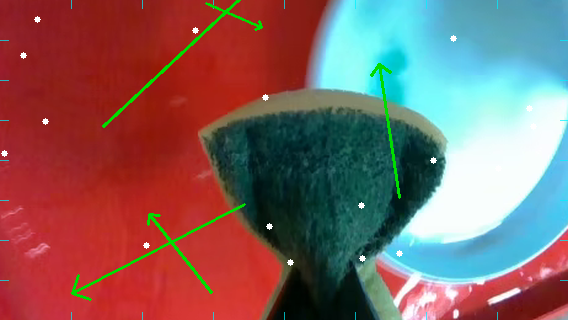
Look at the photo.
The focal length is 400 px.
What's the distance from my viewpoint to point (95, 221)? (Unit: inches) 7.0 inches or so.
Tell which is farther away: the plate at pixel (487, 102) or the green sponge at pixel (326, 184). The plate is more distant.
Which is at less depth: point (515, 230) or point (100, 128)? Point (100, 128) sits closer.
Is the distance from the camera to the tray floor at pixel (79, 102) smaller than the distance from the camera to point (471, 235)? Yes
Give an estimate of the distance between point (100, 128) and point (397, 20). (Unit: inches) Just about 5.5 inches.
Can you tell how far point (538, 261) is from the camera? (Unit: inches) It's roughly 9.5 inches from the lens.
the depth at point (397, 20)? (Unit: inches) Close to 7.2 inches.
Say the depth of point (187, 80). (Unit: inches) It's 6.9 inches away.
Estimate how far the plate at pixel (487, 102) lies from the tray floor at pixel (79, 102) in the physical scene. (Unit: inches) That's roughly 7.7 inches.
